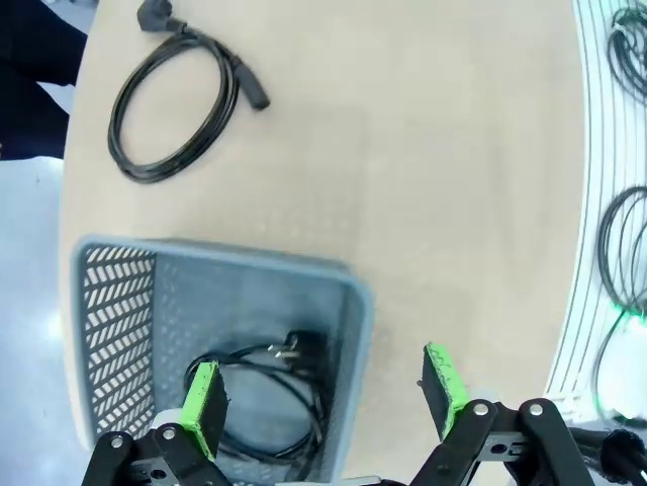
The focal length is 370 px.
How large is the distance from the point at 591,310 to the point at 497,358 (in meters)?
0.296

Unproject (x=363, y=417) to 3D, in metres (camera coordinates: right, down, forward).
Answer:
(0.043, 0.182, 0.363)

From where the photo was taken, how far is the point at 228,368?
1.183ft

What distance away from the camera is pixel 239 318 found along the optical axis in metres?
0.354

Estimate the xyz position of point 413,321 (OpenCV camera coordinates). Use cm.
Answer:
(9.0, 7.2, 34.9)

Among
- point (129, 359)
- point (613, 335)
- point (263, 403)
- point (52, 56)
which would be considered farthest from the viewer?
point (52, 56)

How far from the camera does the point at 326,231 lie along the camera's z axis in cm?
34.4

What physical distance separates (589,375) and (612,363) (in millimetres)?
47

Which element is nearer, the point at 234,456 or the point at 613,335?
the point at 234,456

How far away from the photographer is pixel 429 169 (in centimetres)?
33.3

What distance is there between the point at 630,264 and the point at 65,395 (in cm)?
209.2

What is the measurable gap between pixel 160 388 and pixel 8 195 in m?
1.593

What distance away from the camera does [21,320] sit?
1.300m

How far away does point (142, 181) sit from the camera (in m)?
0.343

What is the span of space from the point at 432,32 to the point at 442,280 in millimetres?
252

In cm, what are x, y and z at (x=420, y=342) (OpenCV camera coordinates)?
(9.8, 9.5, 35.2)

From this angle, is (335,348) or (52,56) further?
(52,56)

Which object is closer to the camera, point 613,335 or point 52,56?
point 613,335

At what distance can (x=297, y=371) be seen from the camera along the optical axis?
33.8cm

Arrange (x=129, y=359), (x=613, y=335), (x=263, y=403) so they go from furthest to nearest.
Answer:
(x=613, y=335) > (x=263, y=403) > (x=129, y=359)

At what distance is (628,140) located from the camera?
44.8cm

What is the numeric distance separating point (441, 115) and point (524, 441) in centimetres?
31.0

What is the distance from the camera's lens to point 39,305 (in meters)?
1.286
